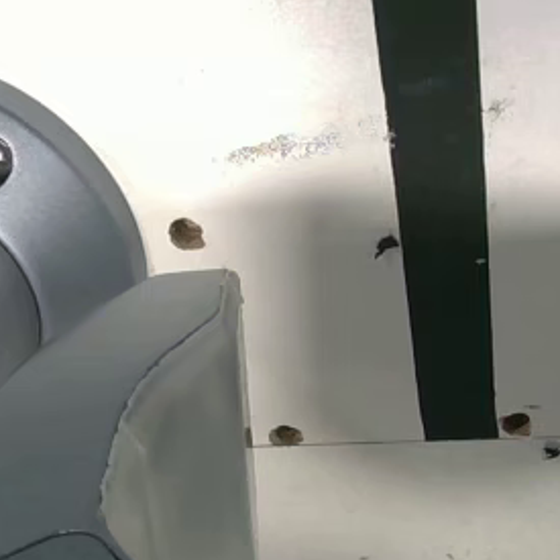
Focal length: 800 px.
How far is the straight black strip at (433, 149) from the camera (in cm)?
17.4
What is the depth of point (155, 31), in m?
0.17
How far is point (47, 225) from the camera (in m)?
0.19
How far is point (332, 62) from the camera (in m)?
0.17
